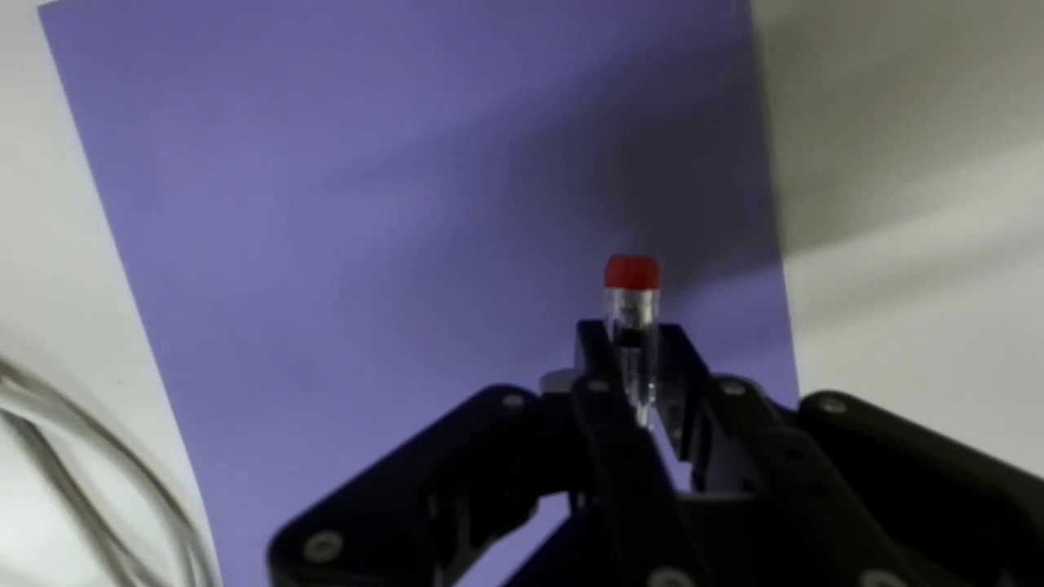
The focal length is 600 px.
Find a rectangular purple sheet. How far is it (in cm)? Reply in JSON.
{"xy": [391, 244], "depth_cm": 24.1}
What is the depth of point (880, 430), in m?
0.11
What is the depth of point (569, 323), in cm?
24.5
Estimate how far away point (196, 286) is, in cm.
24.9
